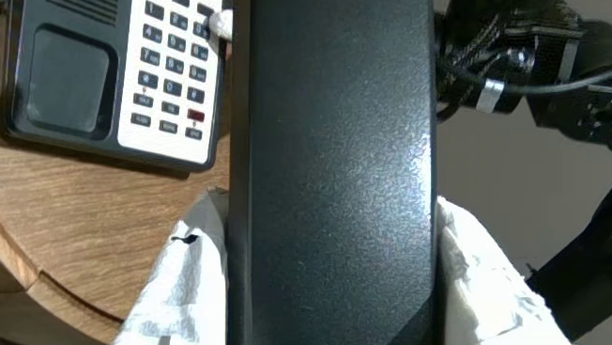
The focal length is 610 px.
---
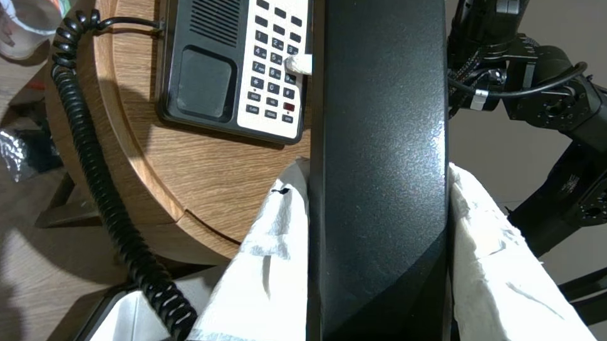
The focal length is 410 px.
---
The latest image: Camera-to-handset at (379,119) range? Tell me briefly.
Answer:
About 96 millimeters from the camera.
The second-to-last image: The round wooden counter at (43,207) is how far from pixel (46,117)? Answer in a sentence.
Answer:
It's about 57 millimeters.
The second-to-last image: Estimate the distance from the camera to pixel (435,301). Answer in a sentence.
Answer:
It's roughly 96 millimeters from the lens.
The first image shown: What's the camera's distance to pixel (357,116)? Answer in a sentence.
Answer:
I'd say 99 millimeters.
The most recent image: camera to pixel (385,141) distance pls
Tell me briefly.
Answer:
Roughly 95 millimeters from the viewpoint.
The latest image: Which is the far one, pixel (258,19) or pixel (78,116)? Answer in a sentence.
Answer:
I'd go with pixel (258,19).
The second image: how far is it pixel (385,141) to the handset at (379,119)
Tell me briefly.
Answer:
Somewhere around 6 millimeters.
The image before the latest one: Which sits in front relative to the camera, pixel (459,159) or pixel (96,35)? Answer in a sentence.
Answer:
Pixel (96,35) is closer.
